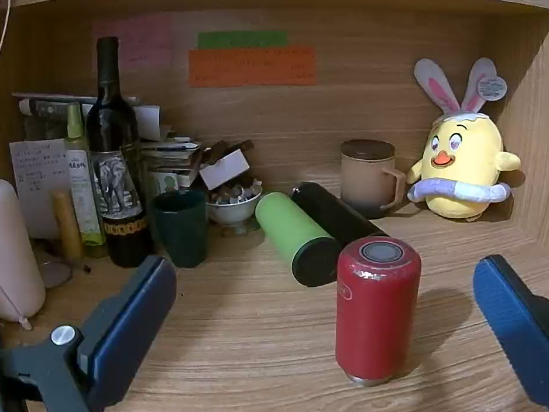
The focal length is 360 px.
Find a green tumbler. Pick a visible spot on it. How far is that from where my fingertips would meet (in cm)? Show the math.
Where the fingertips would meet: at (323, 251), depth ≈ 13.1 cm
Green tumbler: at (311, 252), depth ≈ 39.8 cm
Ahead = object depth - fingertip depth = 39.8 - 13.1 = 26.7 cm
Right of the fingertips ≈ -1.5 cm
Down from the fingertips ≈ 7.2 cm
Distance = √(ahead² + right² + down²) = √(26.7² + (-1.5)² + 7.2²) = 27.7 cm
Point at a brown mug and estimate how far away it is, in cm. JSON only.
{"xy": [372, 183], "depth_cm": 56.6}
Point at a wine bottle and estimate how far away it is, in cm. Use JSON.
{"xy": [112, 123], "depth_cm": 37.6}
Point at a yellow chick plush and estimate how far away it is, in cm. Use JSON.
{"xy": [463, 160], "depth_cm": 53.4}
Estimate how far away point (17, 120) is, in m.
0.376
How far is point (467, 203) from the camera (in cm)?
52.9
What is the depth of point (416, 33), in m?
0.606
